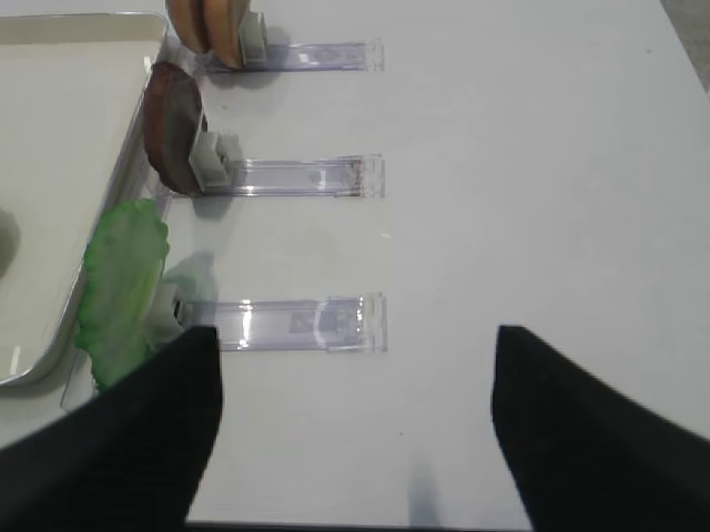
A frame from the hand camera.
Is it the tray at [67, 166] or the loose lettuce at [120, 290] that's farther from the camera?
the tray
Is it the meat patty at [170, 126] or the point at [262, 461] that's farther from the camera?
the meat patty at [170, 126]
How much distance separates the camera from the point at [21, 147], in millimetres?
451 mm
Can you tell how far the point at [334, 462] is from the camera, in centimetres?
30.5 cm
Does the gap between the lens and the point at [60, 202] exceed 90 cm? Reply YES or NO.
NO
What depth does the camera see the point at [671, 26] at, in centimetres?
51.7 cm
